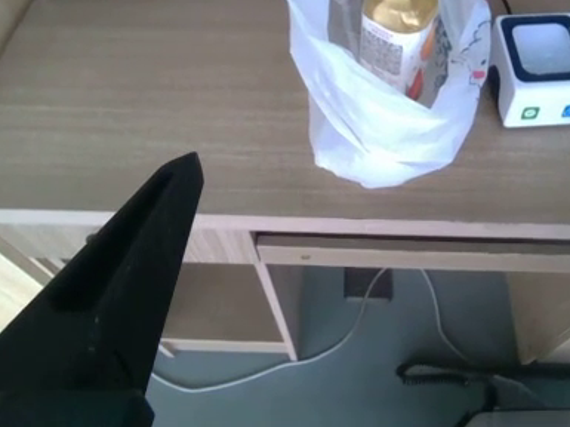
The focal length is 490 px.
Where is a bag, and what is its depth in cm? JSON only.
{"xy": [373, 134], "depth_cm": 40.9}
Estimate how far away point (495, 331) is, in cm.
111.6
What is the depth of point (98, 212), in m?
0.475
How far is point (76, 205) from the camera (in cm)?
47.8
